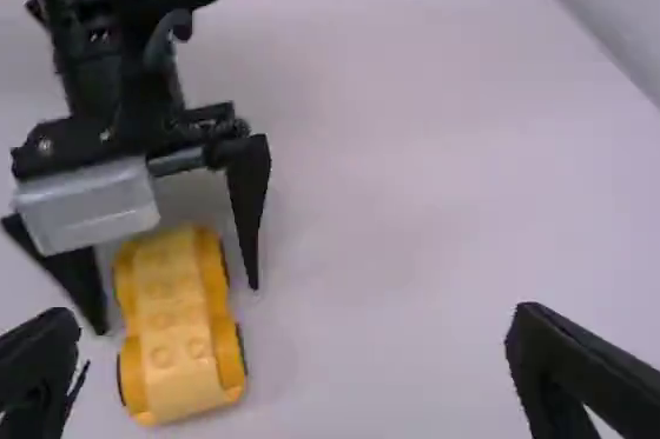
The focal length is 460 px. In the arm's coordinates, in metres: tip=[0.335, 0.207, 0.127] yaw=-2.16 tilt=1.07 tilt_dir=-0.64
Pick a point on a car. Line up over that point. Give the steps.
Car: at (175, 321)
Where the gripper would land: (271, 420)
Offset right in the image ≈ -0.047 m
Offset up in the image ≈ 0.037 m
Image right, in the arm's axes = (cos(yaw), sin(yaw)) = (cos(-2.16), sin(-2.16)) = (-0.556, -0.831)
Image up, in the arm's axes = (-sin(yaw), cos(yaw)) = (0.831, -0.556)
Move = offset right × image right + offset up × image up = -0.047 × (-0.556, -0.831) + 0.037 × (0.831, -0.556) = (0.057, 0.018) m
Target = tip + move = (0.335, 0.207) + (0.057, 0.018) = (0.392, 0.225) m
Distance to move = √(0.057² + 0.018²) = 0.060 m
Lined up before moving (within 0.02 m)? 0.060 ≥ 0.02, so no
